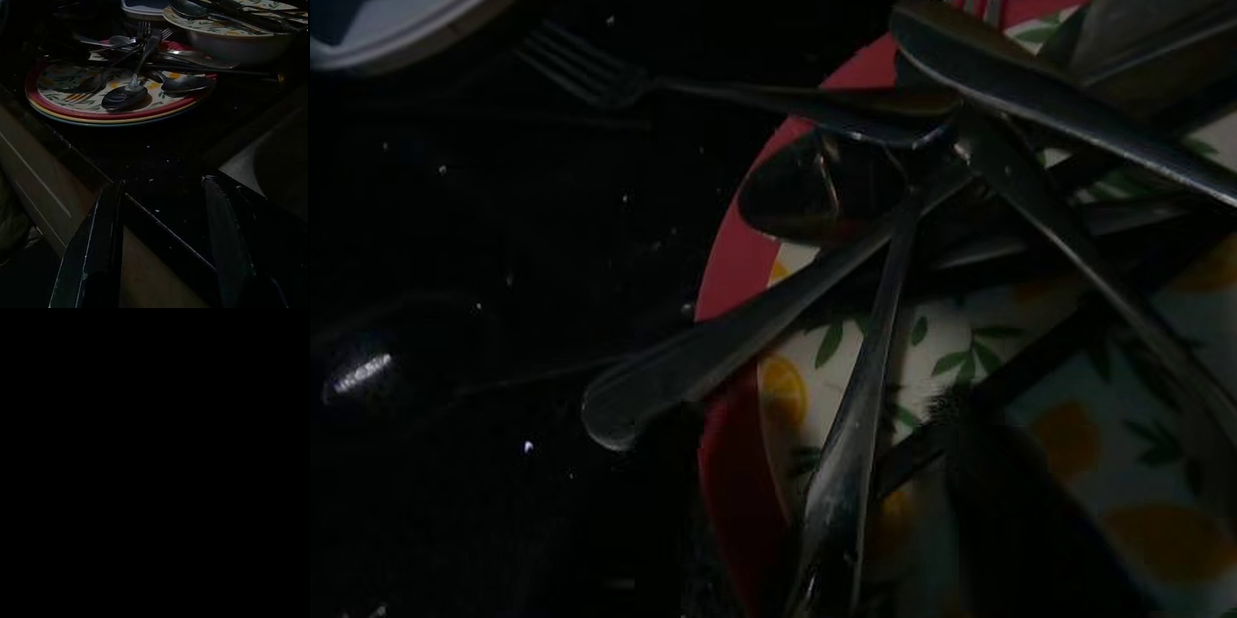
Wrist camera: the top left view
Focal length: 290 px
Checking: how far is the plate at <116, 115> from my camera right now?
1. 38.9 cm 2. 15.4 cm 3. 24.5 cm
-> 3
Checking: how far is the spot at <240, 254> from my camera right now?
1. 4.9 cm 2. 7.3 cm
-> 2
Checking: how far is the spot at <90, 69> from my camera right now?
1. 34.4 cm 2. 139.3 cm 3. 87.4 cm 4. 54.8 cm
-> 1
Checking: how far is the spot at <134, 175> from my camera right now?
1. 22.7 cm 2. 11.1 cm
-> 1
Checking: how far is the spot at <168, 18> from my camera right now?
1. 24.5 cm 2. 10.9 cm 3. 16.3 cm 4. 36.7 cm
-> 4
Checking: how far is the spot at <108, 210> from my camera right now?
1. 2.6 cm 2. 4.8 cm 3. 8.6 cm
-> 3
